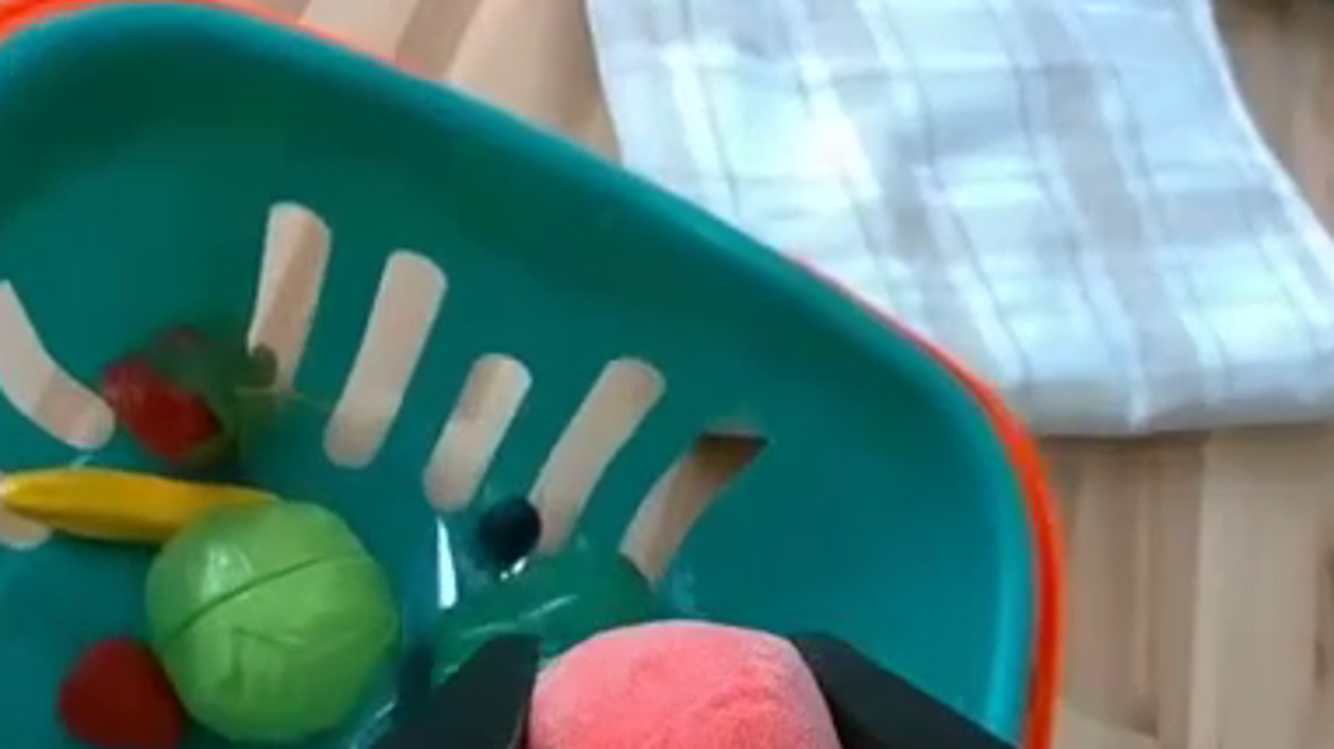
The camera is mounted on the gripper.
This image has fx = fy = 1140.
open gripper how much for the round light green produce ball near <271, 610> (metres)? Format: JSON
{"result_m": 0.045}

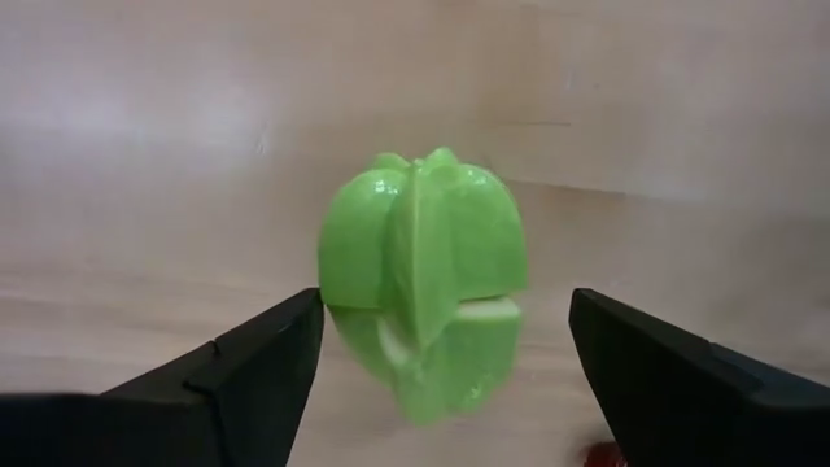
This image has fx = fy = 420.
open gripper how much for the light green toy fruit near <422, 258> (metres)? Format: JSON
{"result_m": 0.047}

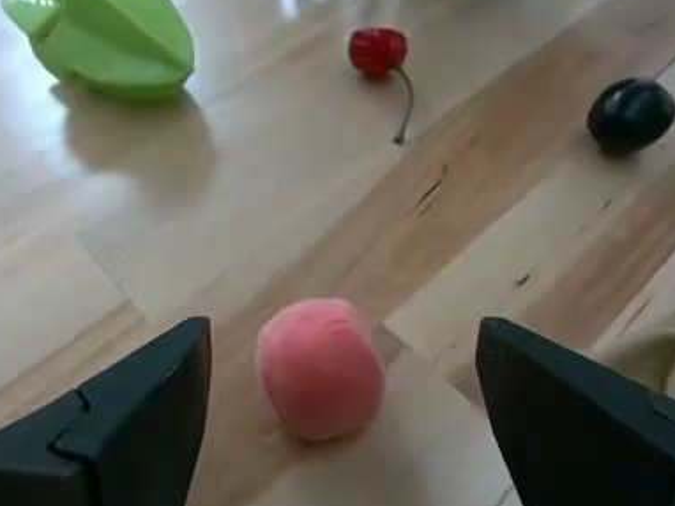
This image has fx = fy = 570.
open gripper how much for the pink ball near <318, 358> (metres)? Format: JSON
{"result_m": 0.027}

